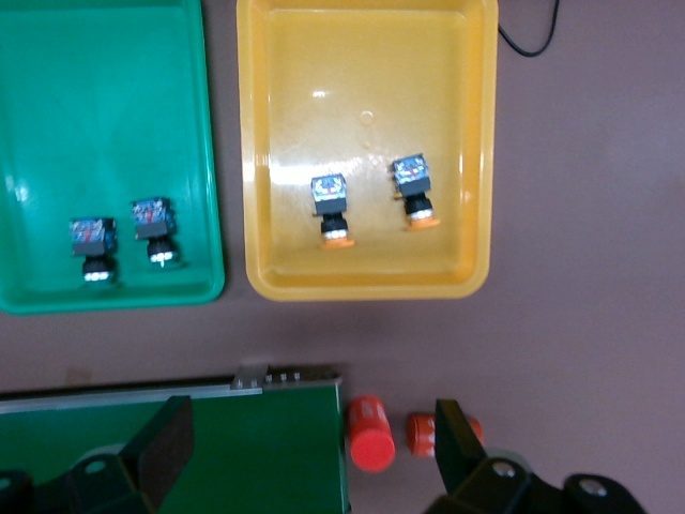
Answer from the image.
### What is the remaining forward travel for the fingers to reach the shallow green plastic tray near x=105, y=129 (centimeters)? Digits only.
30.4

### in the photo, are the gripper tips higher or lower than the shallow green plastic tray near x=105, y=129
lower

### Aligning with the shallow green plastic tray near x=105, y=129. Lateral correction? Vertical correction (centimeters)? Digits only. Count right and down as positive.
[-24.6, -16.6]

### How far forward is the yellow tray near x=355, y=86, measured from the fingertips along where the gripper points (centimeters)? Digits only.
31.2

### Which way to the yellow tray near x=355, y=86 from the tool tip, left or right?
right

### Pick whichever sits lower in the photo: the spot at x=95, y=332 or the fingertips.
the fingertips

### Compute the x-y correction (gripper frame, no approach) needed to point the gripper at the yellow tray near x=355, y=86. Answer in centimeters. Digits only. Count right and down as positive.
[2.5, -21.3]

